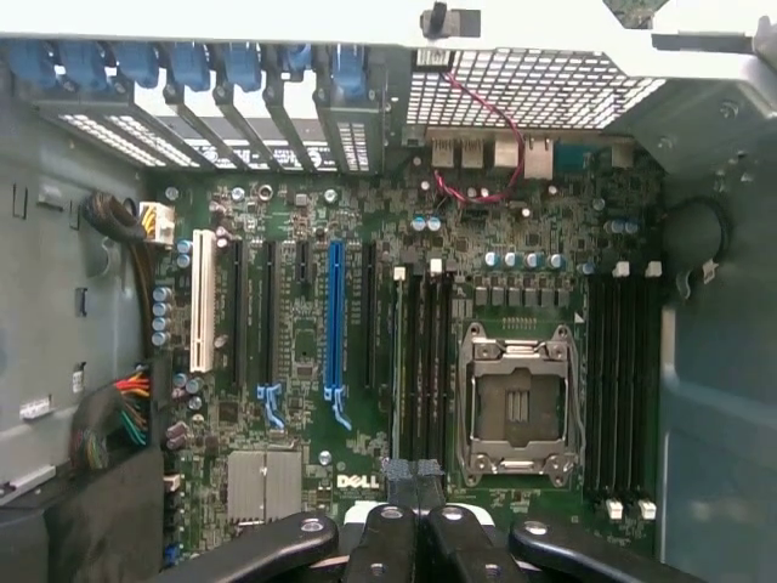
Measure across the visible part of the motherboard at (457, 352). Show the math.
True size: about 30.5 cm
Edge pixels: (171, 355), (651, 351)
Size in the image = sqrt((651 - 171)^2 + (355 - 351)^2) = 480 px
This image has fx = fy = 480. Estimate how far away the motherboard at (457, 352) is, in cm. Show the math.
Depth = focal length * true size / size in the image = 480 * 30.5 / 480 = 30.5 cm
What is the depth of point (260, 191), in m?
0.303
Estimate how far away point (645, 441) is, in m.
0.304
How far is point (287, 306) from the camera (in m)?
0.304
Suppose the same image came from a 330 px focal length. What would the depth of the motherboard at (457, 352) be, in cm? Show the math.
Depth = focal length * true size / size in the image = 330 * 30.5 / 480 = 21.0 cm
